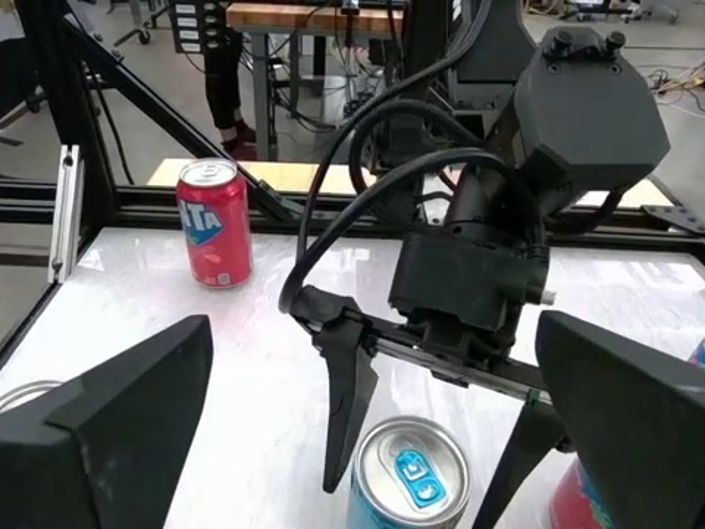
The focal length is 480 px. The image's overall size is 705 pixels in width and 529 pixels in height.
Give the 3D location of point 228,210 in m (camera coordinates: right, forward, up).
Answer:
(-0.116, 0.438, 0.050)

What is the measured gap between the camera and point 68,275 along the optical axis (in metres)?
0.494

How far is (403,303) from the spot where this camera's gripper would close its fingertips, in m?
0.111

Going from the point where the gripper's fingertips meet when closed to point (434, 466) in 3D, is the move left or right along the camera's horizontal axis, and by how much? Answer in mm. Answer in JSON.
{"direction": "right", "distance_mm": 33}

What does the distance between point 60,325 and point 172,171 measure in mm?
315

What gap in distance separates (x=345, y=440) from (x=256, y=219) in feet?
1.209

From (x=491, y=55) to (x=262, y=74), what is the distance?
1.589 meters

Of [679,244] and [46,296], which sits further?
[679,244]

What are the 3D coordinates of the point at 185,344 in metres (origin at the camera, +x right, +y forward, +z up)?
(-0.031, 0.087, -0.015)

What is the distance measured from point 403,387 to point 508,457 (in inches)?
7.52

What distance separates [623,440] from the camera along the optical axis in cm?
8.4

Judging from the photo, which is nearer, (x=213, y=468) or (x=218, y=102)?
(x=213, y=468)

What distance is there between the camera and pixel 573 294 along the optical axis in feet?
1.718

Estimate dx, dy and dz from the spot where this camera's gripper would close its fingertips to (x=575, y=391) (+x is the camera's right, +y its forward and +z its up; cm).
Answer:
(3.9, -1.3, -0.7)

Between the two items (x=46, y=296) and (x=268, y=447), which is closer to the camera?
(x=268, y=447)

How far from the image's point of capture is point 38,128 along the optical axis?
8.952ft

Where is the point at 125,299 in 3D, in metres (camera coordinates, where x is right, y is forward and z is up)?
(-0.232, 0.476, -0.035)

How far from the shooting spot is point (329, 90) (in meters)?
2.985

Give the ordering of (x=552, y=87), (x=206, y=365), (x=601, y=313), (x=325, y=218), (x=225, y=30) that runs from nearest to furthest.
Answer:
(x=206, y=365) < (x=552, y=87) < (x=601, y=313) < (x=325, y=218) < (x=225, y=30)

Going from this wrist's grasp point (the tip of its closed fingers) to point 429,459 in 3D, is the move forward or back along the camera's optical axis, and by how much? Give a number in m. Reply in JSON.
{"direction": "forward", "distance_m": 0.114}

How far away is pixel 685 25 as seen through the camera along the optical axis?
15.537 feet

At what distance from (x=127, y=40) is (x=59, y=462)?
15.004 feet

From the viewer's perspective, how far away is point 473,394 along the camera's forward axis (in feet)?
1.354

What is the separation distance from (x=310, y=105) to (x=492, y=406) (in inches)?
103.93

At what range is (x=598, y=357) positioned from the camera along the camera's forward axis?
9.1 centimetres

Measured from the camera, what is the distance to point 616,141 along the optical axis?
0.205 metres

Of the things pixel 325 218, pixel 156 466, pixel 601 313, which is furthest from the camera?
pixel 325 218
